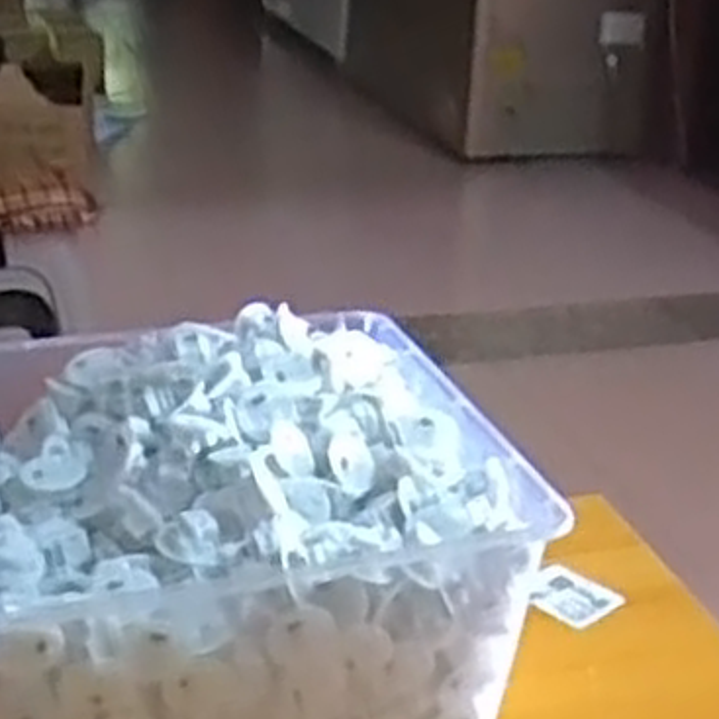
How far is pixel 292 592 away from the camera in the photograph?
0.65 meters

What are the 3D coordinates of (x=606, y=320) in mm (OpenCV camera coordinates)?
(428, -68, 2421)

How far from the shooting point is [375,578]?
662mm

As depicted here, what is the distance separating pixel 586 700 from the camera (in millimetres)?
797

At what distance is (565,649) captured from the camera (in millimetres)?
830

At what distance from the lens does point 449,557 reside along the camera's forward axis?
679 mm

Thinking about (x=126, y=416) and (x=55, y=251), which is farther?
(x=55, y=251)

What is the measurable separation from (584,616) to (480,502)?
16.6 cm

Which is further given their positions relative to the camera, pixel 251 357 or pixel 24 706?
pixel 251 357

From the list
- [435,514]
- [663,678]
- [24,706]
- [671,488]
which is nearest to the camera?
[24,706]

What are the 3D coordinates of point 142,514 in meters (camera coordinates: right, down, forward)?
(-0.109, 0.078, 0.710)

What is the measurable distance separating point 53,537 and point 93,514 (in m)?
0.02

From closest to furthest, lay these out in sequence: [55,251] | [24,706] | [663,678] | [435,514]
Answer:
[24,706] → [435,514] → [663,678] → [55,251]

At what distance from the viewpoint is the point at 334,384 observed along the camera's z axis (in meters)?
0.80

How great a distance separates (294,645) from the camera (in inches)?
25.87

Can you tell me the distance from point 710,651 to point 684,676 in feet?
0.09

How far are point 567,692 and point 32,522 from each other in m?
0.32

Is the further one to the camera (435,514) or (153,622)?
(435,514)

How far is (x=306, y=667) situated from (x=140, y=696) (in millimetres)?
78

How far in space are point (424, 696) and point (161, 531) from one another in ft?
0.51

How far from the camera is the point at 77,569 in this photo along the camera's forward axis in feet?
2.30

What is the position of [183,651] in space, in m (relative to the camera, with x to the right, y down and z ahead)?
(-0.079, 0.132, 0.637)

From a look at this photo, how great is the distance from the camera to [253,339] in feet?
2.67
